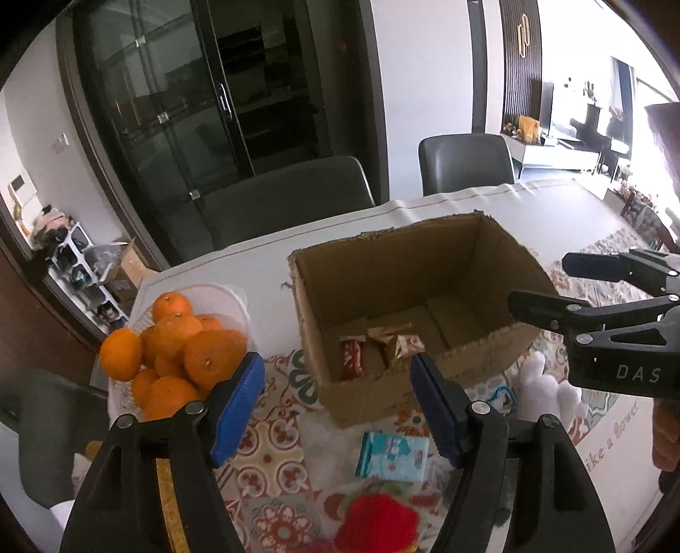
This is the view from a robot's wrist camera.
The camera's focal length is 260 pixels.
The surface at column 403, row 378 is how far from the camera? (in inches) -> The estimated depth of the surface at column 403, row 378 from the camera is 6.8 inches.
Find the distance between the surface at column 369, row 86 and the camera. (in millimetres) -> The camera is separated from the surface at column 369, row 86 by 1002 millimetres.
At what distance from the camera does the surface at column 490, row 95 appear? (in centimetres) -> The distance from the camera to the surface at column 490, row 95 is 183.5 centimetres.
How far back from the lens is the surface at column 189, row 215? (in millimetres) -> From the lens, the surface at column 189, row 215 is about 1340 millimetres away.
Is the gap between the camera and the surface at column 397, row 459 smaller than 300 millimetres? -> Yep.
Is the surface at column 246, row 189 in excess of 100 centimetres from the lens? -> Nope.
